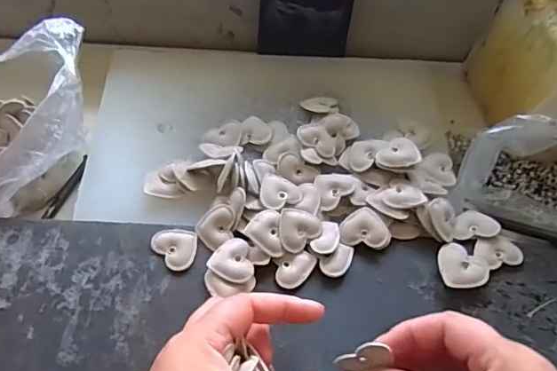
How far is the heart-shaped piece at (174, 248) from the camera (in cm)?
37.1
